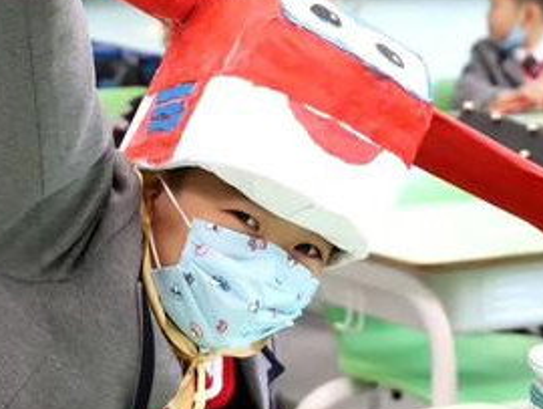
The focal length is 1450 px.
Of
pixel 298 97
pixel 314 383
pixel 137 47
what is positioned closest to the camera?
pixel 298 97

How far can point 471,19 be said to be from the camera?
6.44 meters

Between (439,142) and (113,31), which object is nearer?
(439,142)

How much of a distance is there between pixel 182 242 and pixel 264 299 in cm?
8

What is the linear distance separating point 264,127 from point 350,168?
0.08m

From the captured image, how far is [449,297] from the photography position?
237 cm

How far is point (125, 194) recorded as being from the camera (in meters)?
1.19

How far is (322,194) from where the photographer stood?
1148 millimetres

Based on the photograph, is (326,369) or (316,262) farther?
(326,369)

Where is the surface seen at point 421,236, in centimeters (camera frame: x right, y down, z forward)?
(26, 5, 255)

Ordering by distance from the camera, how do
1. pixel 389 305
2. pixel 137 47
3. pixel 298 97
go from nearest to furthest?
pixel 298 97
pixel 389 305
pixel 137 47

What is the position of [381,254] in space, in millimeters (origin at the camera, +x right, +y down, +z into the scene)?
(175, 80, 2354)

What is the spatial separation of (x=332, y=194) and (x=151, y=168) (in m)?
0.15

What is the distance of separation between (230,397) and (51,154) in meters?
0.41

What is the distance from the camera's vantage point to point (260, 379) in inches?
55.7

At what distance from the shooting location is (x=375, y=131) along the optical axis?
117 cm

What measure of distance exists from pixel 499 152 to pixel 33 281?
1.41 feet

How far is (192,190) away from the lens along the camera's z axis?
1.22m

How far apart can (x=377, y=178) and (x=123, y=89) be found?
10.6 ft

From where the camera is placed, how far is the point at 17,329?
3.82 feet

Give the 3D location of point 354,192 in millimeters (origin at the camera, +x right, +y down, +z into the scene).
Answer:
(66, -10, 1158)

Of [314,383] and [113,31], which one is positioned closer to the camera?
[314,383]

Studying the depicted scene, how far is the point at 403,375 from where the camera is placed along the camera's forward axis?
8.59 ft
